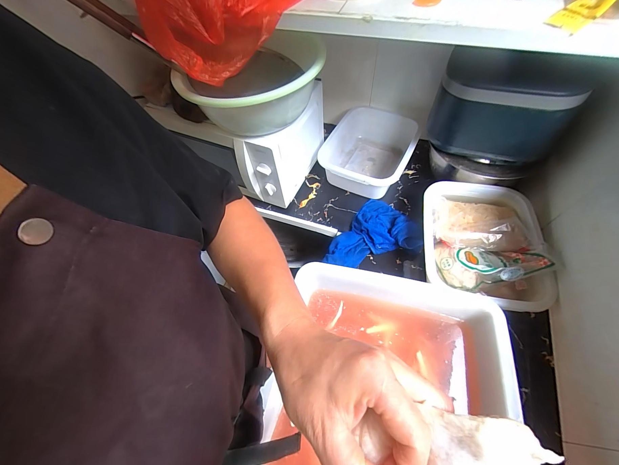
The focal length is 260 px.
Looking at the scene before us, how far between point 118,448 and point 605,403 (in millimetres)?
578

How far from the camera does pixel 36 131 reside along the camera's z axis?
6.04 inches

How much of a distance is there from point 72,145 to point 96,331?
11.7 cm

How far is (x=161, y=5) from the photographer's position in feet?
1.349

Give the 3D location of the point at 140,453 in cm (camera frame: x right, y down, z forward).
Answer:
(-12.1, 15.7, 18.8)

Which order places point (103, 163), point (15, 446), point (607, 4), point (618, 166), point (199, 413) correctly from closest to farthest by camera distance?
point (15, 446), point (103, 163), point (199, 413), point (607, 4), point (618, 166)

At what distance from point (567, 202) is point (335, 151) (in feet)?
1.924

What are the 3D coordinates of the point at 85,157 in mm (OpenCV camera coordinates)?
(-145, -48, 171)

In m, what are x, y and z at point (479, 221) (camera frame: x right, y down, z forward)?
(0.384, -0.026, 0.595)

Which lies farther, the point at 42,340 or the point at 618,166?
the point at 618,166

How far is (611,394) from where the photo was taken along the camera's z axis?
0.364m

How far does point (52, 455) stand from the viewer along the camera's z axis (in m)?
0.149

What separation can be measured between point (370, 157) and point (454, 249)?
1.326ft

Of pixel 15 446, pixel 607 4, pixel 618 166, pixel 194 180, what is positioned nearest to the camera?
pixel 15 446

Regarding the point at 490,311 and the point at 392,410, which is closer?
the point at 392,410

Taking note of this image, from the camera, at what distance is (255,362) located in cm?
38.7

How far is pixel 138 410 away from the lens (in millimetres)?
189

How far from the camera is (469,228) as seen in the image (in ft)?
1.921

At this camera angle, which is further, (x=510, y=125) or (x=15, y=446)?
(x=510, y=125)

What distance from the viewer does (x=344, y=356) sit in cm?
17.3

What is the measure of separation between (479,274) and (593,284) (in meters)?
0.159

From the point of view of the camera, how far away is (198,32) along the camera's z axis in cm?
44.1

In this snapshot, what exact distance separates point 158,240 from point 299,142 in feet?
1.983
